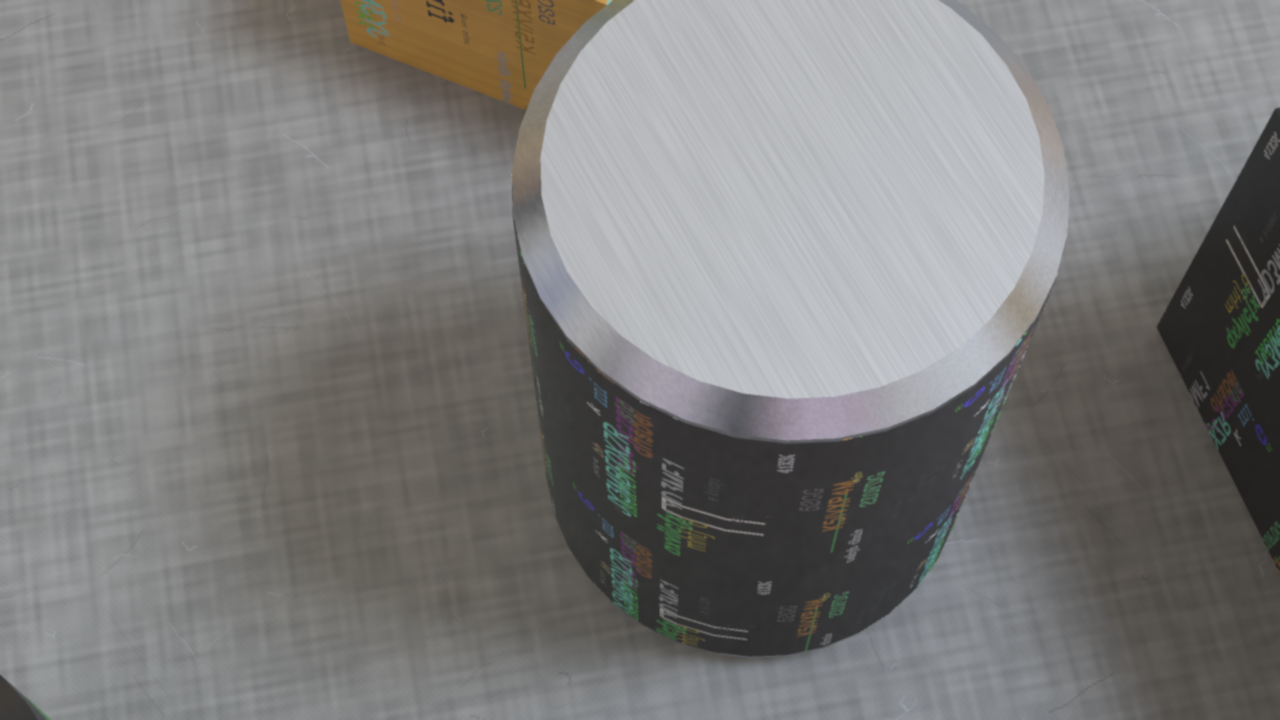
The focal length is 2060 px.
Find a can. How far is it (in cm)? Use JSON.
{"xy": [777, 300], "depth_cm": 26.3}
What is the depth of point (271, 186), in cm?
39.4
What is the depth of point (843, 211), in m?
0.268
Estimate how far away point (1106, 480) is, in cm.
37.0
